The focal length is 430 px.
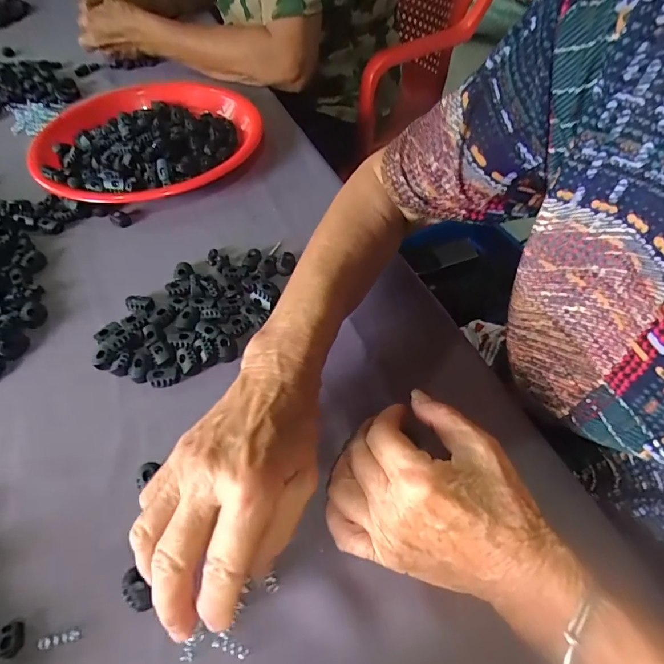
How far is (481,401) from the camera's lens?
1.060ft

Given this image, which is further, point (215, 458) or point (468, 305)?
point (468, 305)

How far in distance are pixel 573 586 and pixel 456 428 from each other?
0.288 feet

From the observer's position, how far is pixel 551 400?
11.12 inches

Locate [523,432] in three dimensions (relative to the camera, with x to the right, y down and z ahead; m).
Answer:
(0.140, 0.073, 0.312)

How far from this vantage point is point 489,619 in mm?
219

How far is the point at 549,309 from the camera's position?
277mm

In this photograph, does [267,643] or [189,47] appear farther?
[189,47]

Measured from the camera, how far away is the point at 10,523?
0.264 m

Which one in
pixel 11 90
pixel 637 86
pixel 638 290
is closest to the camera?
pixel 637 86

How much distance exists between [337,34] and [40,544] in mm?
722

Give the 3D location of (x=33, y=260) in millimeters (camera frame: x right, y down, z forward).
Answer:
(-276, -66, 394)

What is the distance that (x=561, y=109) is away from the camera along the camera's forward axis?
0.676 feet

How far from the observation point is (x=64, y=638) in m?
0.225

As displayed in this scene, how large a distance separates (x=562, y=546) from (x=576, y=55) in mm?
229

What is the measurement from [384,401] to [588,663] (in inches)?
6.96

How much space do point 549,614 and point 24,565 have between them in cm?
28.4

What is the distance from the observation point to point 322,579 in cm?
24.0

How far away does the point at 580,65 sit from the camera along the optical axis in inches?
7.53

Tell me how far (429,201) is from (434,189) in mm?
13

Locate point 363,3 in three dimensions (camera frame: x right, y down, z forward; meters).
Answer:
(0.047, -0.500, 0.650)

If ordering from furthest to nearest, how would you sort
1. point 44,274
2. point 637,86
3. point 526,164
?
point 44,274 > point 526,164 > point 637,86
